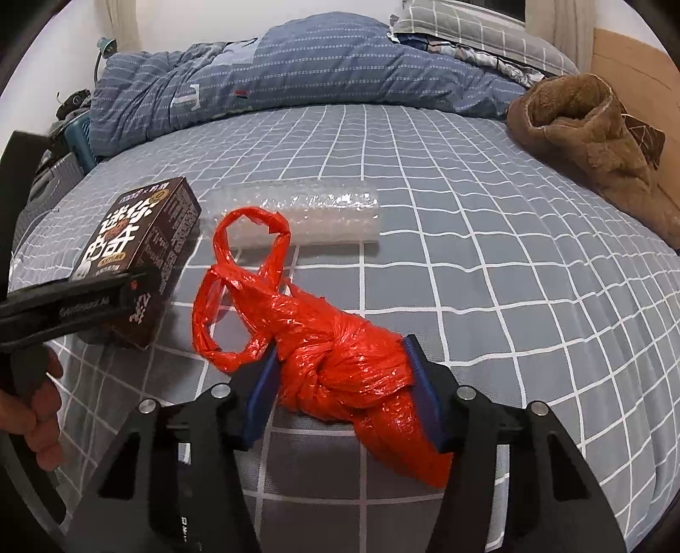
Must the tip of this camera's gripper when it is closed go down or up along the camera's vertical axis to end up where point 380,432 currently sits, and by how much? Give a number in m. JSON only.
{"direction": "down", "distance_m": 0.026}

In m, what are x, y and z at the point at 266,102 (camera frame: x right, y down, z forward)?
(-0.222, -0.487, 0.591)

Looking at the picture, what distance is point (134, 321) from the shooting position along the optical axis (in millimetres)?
125

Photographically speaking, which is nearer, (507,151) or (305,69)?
(507,151)

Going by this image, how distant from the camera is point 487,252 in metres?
0.195

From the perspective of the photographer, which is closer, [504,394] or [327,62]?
[504,394]

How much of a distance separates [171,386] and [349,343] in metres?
0.124

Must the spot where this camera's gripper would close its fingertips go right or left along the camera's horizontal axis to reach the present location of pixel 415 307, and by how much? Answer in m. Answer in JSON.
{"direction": "right", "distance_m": 0.044}

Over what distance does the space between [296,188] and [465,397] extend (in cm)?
17.6

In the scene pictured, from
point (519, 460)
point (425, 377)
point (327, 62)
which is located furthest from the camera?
point (327, 62)

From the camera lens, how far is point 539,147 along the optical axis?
1.132 feet

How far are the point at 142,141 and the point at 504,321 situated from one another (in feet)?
3.566

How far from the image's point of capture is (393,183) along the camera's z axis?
275mm

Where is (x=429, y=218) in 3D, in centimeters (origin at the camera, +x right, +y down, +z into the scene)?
(7.6, -5.3, 22.7)

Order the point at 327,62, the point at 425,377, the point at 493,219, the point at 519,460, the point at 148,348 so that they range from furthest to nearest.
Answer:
the point at 327,62 → the point at 493,219 → the point at 148,348 → the point at 425,377 → the point at 519,460

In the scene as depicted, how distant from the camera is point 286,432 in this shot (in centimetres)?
11.4

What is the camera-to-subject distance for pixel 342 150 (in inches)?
14.23

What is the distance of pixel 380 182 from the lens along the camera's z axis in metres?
0.278

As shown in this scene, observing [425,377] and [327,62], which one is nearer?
[425,377]

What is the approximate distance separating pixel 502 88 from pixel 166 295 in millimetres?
876

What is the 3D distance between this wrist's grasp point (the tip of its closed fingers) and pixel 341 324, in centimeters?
2.5

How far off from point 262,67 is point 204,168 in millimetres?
404

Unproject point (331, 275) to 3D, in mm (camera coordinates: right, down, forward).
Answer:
(-10, -1, 183)

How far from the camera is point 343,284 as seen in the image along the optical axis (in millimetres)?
177

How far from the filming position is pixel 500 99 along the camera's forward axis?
512 millimetres

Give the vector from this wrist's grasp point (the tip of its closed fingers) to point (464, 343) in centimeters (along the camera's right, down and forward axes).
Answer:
(7.1, 0.4, 1.5)
